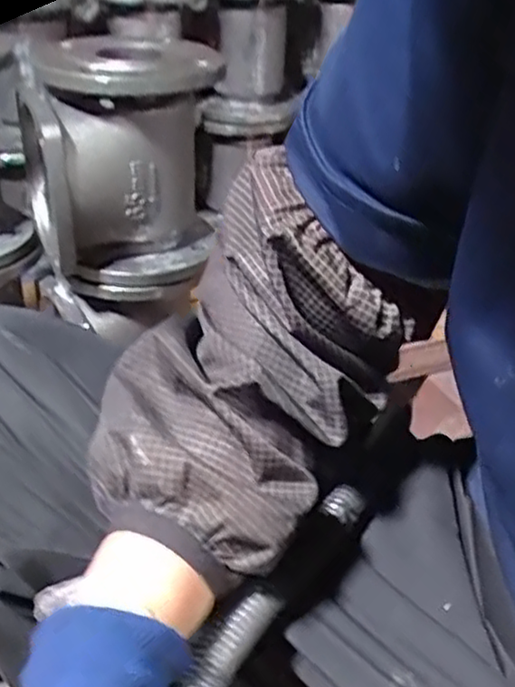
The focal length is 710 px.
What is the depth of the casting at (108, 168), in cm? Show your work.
Edges: (120, 37), (120, 301)
Physical span ~ 25.5 cm
Apparent span = 301 - 37 = 264 px
Distance from the camera = focal length * physical span / apparent span = 710 * 25.5 / 264 = 68.6 cm
